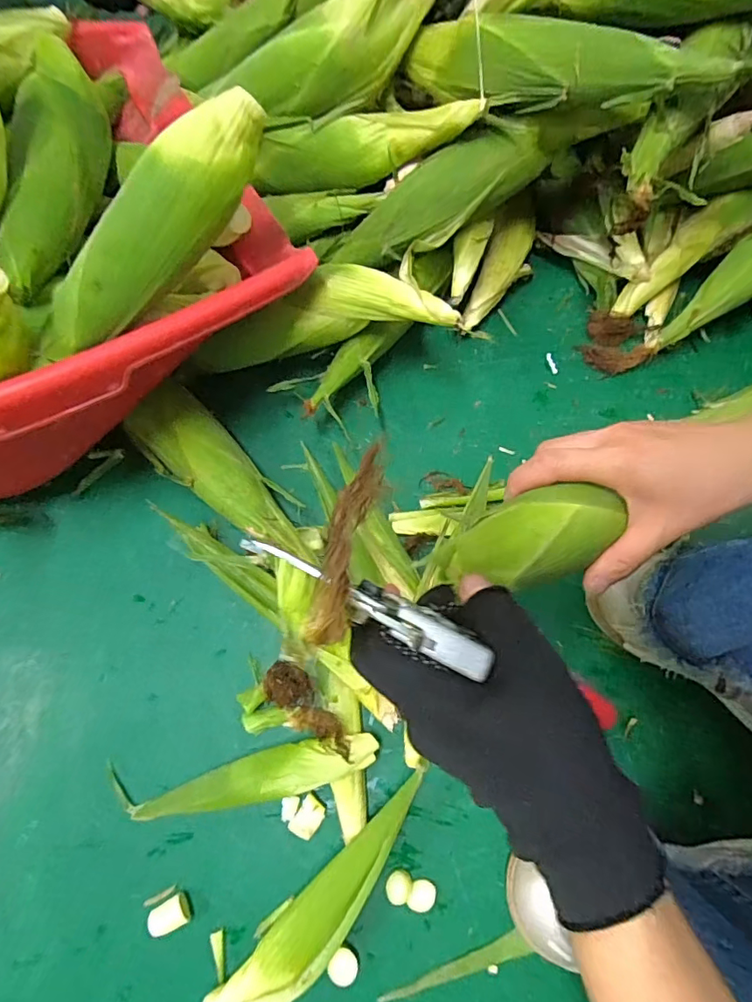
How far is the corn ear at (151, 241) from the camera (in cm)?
37.5
